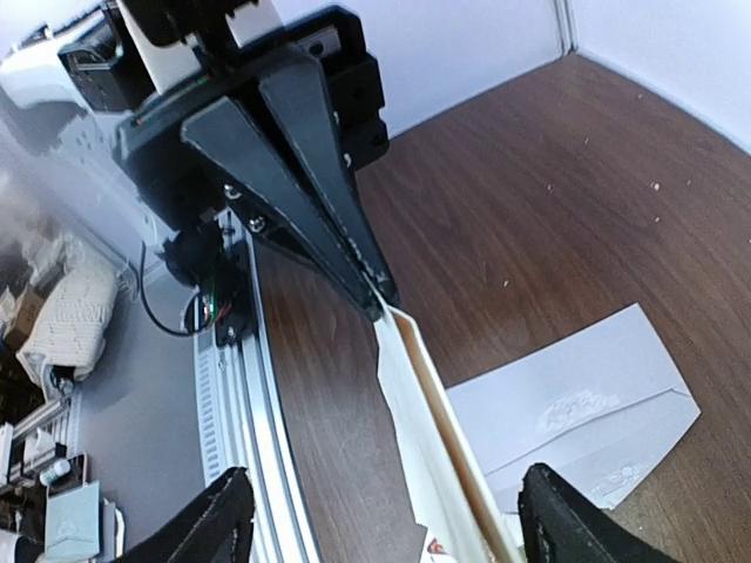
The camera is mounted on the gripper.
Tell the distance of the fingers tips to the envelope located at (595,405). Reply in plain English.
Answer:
Distance is 29.0 cm.
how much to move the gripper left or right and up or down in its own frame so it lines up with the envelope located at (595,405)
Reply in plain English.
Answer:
You'd move 18.7 cm to the right and 13.8 cm down.
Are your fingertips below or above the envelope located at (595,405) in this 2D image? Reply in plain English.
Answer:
In the 2D image, the fingertips are below the envelope located at (595,405).
